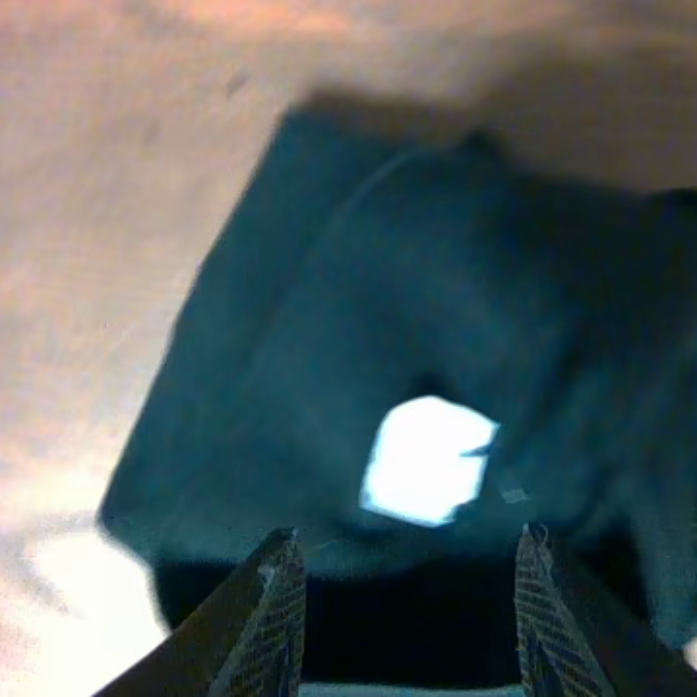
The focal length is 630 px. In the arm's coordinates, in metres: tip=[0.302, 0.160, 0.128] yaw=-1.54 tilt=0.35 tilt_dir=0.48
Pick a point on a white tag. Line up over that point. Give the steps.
White tag: at (426, 455)
Spot straight below the gripper: (456, 427)
Offset right in the image ≈ -0.008 m
Offset up in the image ≈ -0.010 m
Image right, in the arm's axes = (cos(yaw), sin(yaw)) = (cos(-1.54), sin(-1.54)) = (0.031, -1.000)
Image up, in the arm's axes = (-sin(yaw), cos(yaw)) = (1.000, 0.031)
Move = offset right × image right + offset up × image up = -0.008 × (0.031, -1.000) + (-0.010) × (1.000, 0.031) = (-0.010, 0.008) m
Target = tip + move = (0.302, 0.160) + (-0.010, 0.008) = (0.292, 0.168) m
Distance to move = √((-0.010)² + 0.008²) = 0.013 m
Already lined up (within 0.02 m)? 0.013 < 0.02, so yes
